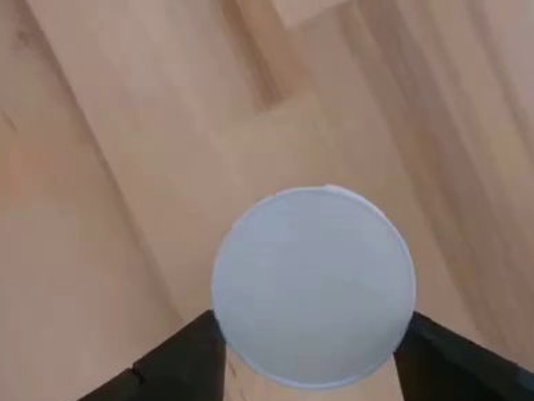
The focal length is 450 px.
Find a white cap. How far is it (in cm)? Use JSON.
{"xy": [314, 269], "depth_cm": 9.8}
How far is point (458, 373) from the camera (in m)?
0.07
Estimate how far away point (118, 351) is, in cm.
19.8
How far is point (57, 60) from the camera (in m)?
0.19
